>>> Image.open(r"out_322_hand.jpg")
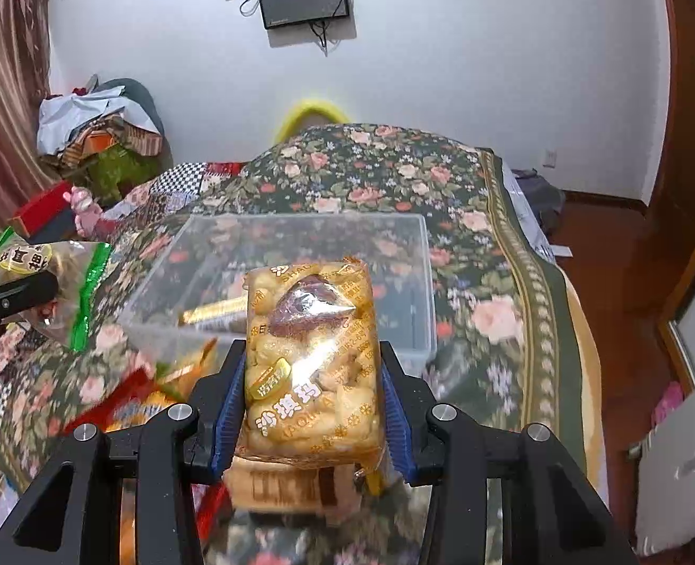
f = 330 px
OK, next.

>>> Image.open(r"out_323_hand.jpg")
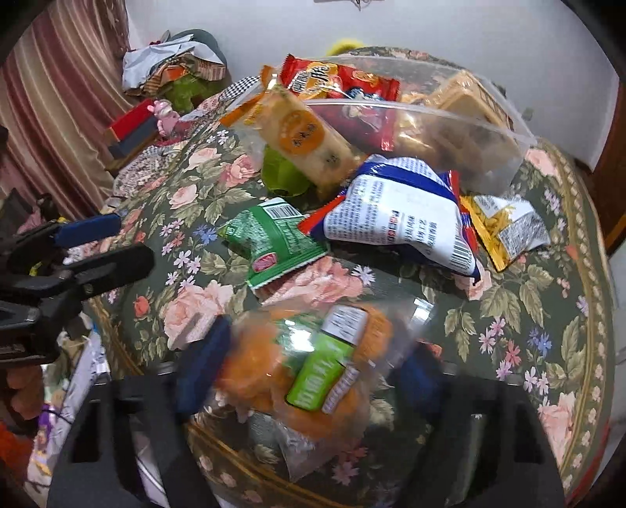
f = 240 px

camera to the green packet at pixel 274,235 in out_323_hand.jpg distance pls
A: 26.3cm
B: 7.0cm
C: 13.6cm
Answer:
C
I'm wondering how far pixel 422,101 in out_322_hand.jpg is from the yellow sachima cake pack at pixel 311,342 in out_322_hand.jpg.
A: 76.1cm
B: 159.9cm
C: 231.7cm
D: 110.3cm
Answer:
B
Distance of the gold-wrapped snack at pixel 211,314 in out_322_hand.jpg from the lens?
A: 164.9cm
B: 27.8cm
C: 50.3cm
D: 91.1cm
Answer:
B
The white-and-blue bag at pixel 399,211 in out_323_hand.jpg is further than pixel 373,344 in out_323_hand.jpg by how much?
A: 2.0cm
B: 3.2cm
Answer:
B
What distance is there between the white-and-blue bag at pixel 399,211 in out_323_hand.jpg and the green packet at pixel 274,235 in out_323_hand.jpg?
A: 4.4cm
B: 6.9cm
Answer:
B
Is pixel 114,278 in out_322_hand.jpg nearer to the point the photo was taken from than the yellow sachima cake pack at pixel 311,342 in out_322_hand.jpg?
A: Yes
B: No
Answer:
B
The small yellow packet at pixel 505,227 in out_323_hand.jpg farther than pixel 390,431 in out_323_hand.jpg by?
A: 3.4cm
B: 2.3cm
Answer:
A
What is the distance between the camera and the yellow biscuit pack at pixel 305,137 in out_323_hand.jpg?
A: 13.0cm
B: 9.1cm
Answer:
A
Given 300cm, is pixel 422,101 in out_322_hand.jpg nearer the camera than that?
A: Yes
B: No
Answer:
A
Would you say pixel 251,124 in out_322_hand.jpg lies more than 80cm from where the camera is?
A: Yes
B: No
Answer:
A
